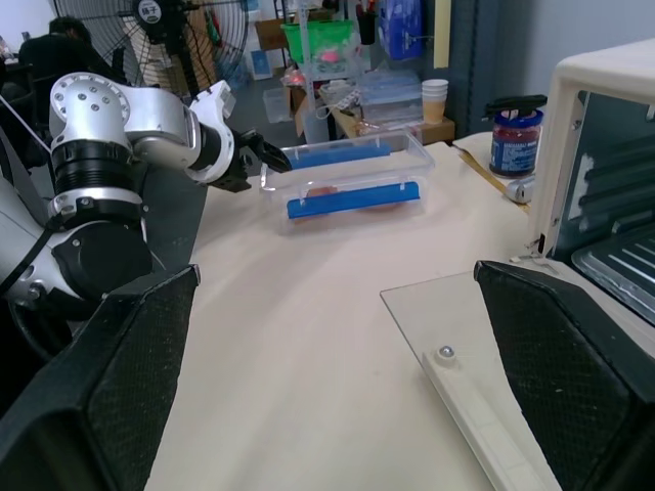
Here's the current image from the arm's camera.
Estimate depth: the point at (x=437, y=46).
Options: 26 cm | 39 cm | 57 cm | 85 cm
Answer: 85 cm
Which one is closer to the lens, the point at (x=265, y=208) or the point at (x=270, y=357), in this image?
Options: the point at (x=270, y=357) | the point at (x=265, y=208)
Answer: the point at (x=270, y=357)
Check whether the distance from the camera to the point at (x=642, y=170) exceeds 20 cm.
Options: No | Yes
Answer: Yes
